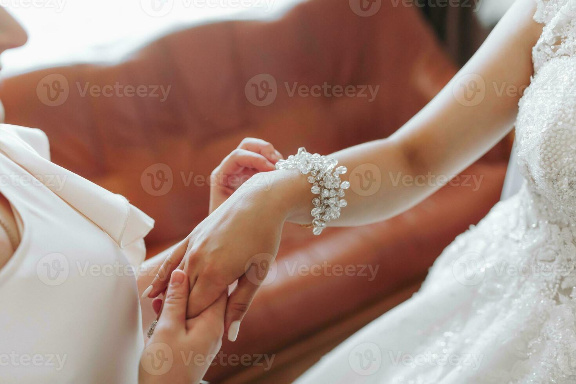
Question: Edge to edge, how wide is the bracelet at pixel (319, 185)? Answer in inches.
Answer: 1.3 inches.

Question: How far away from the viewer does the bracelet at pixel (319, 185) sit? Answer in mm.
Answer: 443 millimeters.

